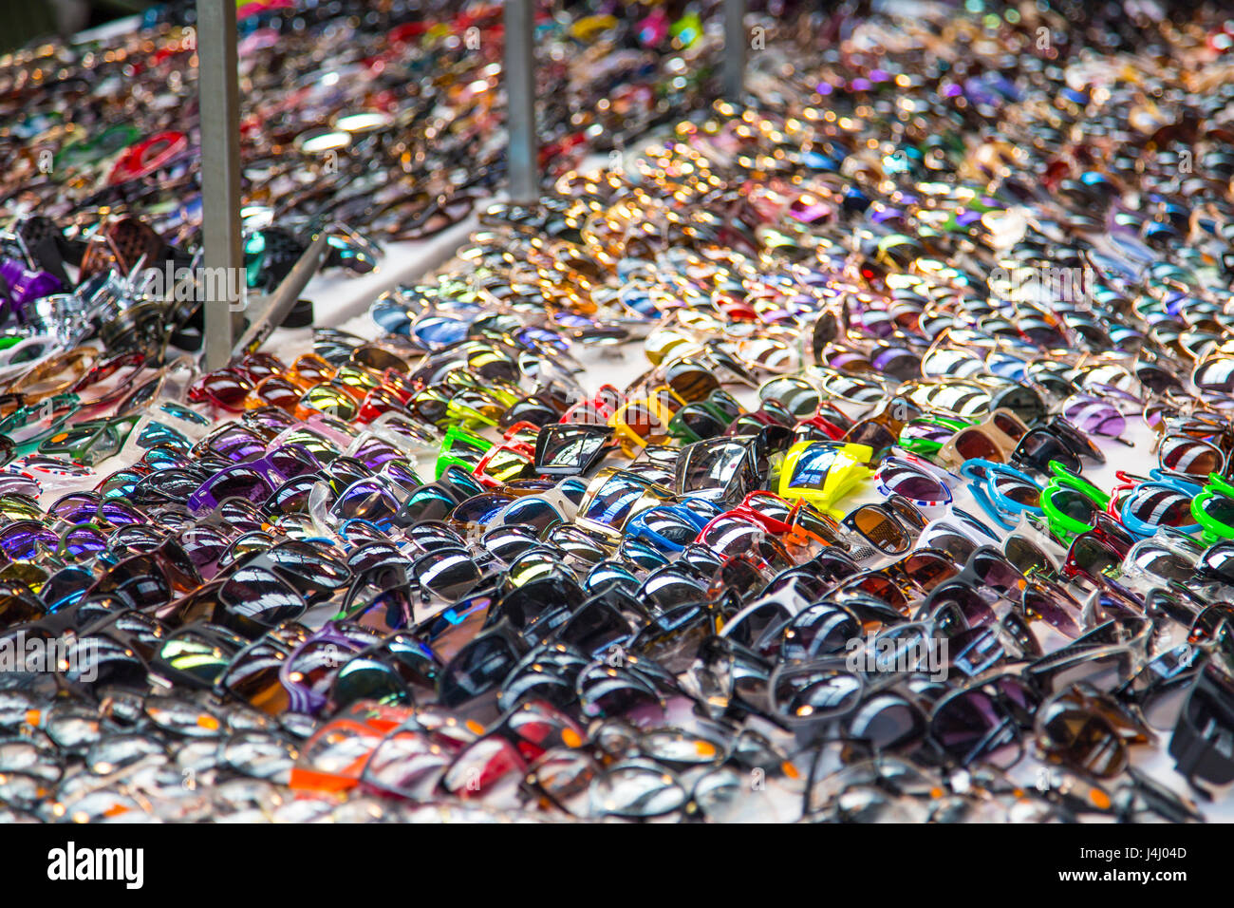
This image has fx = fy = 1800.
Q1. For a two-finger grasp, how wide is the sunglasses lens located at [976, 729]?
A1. 58 millimetres

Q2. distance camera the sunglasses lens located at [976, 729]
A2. 1127 millimetres

